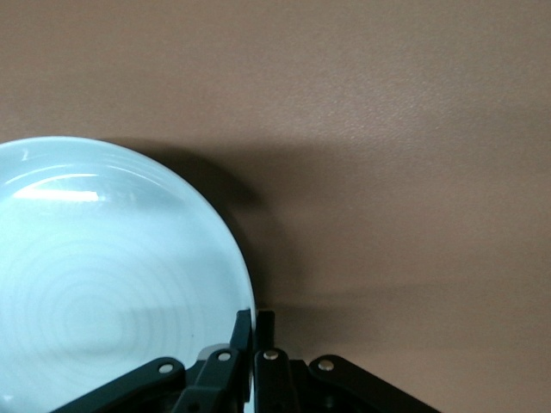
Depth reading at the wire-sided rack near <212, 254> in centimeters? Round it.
No wire-sided rack in this image.

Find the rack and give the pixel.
Not in the image.

What's the distance from my viewpoint to the point at <58, 376> in centimeters? Round it.
18 centimeters.

